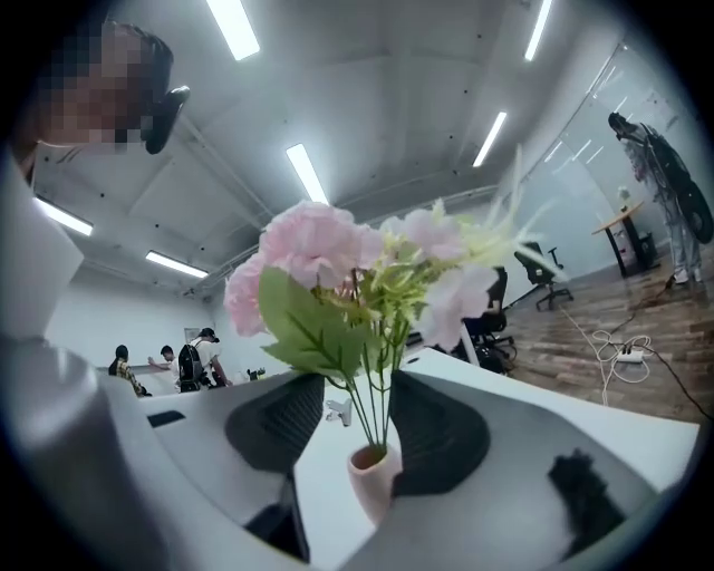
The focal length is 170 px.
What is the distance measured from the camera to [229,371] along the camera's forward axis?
3.362 metres

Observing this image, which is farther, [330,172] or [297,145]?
[330,172]

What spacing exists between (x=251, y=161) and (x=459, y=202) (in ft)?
14.694

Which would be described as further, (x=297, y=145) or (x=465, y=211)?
(x=465, y=211)

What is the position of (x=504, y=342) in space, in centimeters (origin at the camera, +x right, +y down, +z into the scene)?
(189.8, 73.5, 174.8)

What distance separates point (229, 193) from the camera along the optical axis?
1.925 metres

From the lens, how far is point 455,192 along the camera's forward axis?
3.562 meters

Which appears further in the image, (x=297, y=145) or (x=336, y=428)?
(x=297, y=145)

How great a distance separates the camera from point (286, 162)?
2.167m

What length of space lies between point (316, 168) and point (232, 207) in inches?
60.61

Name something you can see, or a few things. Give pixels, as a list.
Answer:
- vase [374,482]
- green stems [374,407]

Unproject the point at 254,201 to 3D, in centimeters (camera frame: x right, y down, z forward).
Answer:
(-185.6, -151.6, 250.9)

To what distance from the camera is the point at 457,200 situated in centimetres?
329.0

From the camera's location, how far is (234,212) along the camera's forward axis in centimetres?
239.9

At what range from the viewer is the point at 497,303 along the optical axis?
1.627 metres

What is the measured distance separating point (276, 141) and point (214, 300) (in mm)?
4213

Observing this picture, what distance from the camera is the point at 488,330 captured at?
5.525 ft

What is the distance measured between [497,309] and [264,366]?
171.20 inches
